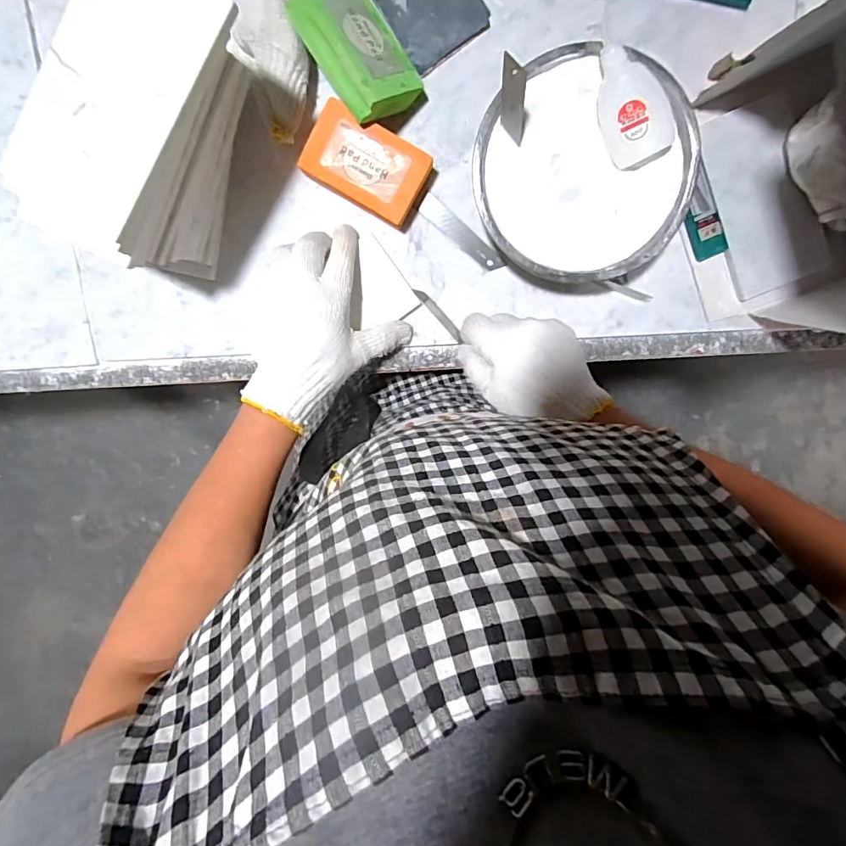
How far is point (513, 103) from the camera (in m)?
0.333
